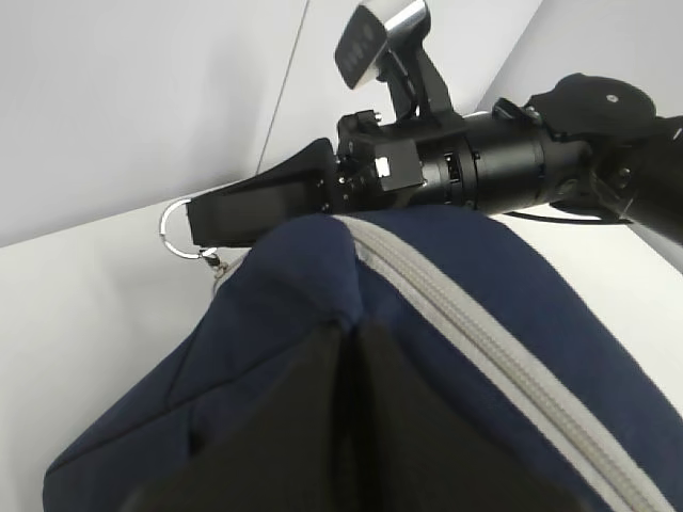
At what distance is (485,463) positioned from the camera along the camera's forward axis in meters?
0.066

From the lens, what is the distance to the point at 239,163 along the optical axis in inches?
19.22

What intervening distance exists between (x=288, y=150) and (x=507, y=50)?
38.7 cm

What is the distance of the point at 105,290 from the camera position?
0.366 metres

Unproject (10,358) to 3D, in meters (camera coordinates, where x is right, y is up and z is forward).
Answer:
(-0.196, -0.071, 0.313)

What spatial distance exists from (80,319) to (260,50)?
232 mm

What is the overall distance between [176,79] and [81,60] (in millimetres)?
69

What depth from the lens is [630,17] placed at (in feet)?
2.050

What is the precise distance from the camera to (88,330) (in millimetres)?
342

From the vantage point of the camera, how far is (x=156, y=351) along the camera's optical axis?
34.8cm

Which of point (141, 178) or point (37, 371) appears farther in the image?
point (141, 178)

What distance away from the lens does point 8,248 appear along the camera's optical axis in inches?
14.33

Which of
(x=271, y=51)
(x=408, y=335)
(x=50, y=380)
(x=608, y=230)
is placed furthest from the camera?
(x=608, y=230)

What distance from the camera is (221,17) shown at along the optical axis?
0.355 metres

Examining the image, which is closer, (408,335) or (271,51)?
(408,335)

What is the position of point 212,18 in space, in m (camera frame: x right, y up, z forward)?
(-0.086, 0.146, 0.351)

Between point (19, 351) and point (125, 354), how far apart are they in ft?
0.193

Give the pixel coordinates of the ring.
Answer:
[173, 228]
